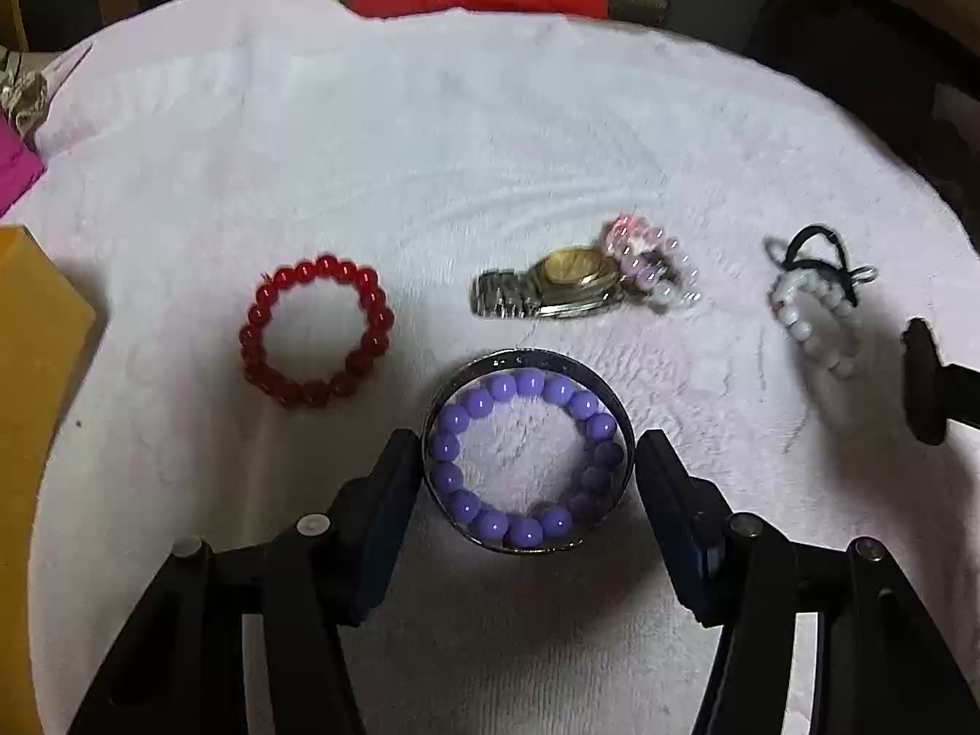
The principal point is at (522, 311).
Operator: how far is the gold-faced metal watch from the camera along each axis (x right, y up, z backward)? give three numbers in centimeters.
Robot: 1.7, 1.5, -15.7
